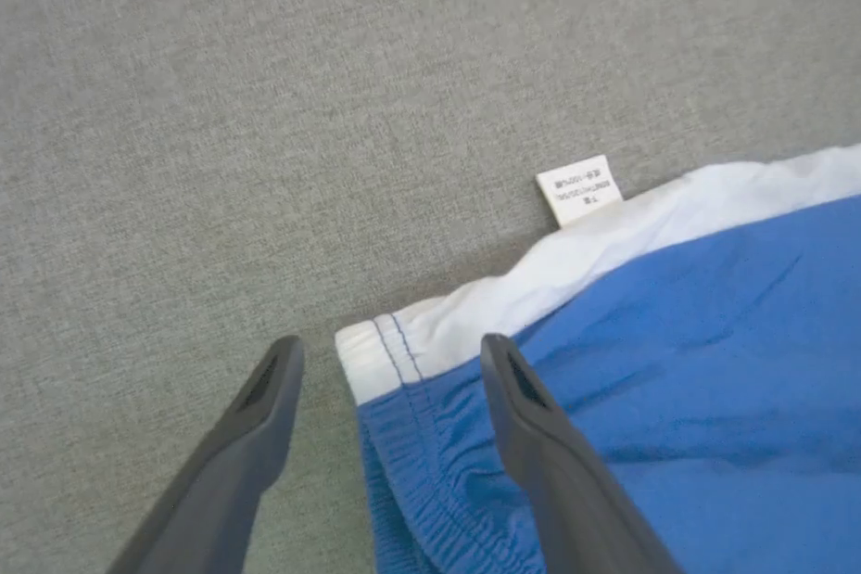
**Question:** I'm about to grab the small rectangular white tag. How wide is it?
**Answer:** 0.9 inches

